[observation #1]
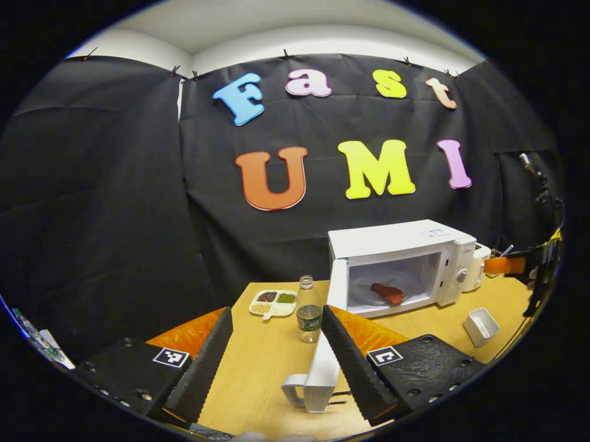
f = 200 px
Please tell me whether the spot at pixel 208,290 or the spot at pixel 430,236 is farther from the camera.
spot at pixel 208,290

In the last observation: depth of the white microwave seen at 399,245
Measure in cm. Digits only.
41.0

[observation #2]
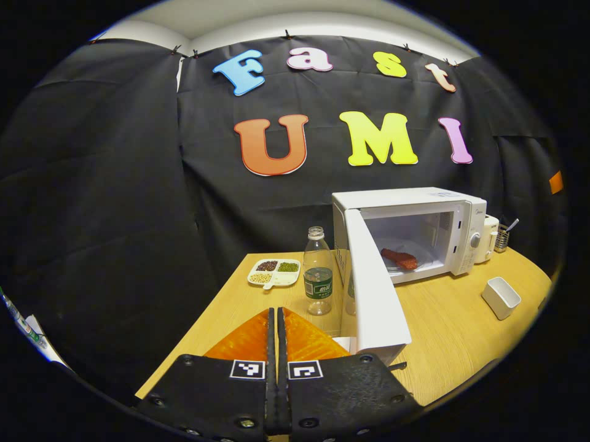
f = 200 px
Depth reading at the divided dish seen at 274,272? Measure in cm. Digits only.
56.5

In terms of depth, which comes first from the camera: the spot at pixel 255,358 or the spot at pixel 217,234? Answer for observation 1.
spot at pixel 255,358

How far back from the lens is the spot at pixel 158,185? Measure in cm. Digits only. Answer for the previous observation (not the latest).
62.5

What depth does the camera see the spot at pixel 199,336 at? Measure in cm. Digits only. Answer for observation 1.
8.7

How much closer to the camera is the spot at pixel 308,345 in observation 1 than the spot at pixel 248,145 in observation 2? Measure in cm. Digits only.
34.1

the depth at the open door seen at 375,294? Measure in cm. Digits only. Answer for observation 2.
12.3

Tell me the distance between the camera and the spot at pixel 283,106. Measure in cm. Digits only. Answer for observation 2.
70.0

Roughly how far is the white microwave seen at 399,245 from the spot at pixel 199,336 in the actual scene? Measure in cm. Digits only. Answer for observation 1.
44.2

